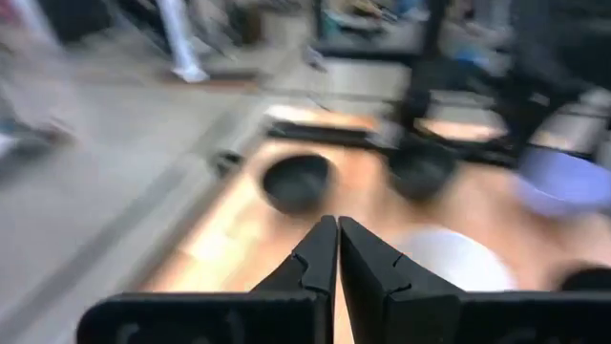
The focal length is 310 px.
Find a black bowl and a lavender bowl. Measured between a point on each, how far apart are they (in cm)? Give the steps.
Black bowl: at (296, 178), depth ≈ 64.3 cm
Lavender bowl: at (563, 182), depth ≈ 60.0 cm
Offset across the image ≈ 52.6 cm
Depth offset = 64.3 − 60.0 = 4.3 cm
Total distance = √(offset across the image² + depth offset²) = √(52.6² + 4.3²) = 52.8 cm
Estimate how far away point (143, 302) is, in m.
0.034
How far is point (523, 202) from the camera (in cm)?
58.9
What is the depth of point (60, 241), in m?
1.558
